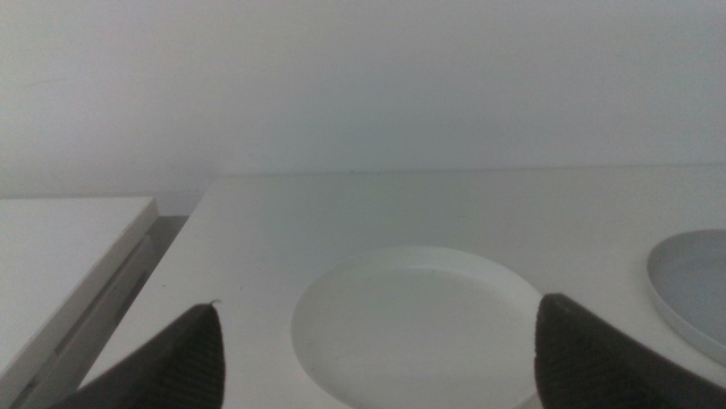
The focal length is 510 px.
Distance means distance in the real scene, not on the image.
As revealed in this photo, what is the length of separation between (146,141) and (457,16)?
0.394 metres

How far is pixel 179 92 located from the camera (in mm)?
599

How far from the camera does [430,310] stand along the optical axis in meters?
0.392

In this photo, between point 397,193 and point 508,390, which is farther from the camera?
point 397,193

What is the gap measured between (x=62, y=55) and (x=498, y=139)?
0.510 m

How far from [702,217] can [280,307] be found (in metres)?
0.418

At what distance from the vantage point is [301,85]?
593 millimetres

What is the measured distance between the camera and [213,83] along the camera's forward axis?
0.593 meters

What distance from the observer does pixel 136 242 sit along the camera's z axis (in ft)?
1.780

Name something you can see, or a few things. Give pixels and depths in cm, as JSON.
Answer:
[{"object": "white bowl", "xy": [414, 312], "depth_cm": 39.0}]

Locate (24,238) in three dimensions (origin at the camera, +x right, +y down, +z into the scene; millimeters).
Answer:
(-348, 31, 520)

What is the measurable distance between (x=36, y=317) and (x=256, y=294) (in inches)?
6.65

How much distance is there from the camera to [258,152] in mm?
634

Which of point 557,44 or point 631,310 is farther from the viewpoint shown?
point 557,44

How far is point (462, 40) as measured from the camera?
56.8cm

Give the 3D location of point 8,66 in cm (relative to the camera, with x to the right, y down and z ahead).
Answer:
(-41.1, -16.0, 58.5)

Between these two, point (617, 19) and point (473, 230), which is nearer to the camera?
point (473, 230)

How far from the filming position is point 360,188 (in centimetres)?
60.0
